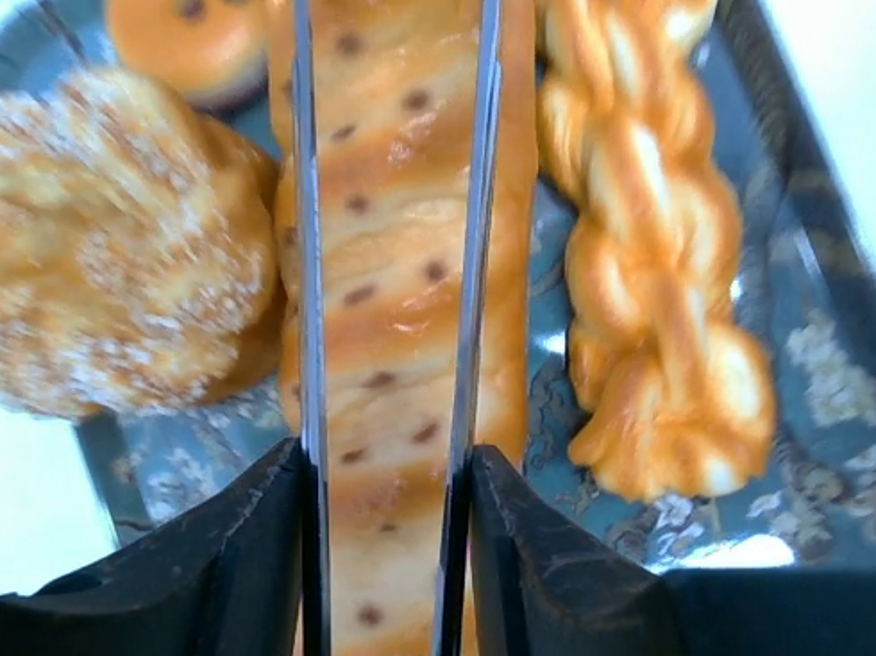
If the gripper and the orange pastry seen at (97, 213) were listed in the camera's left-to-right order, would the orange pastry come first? yes
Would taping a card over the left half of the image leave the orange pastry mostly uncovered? no
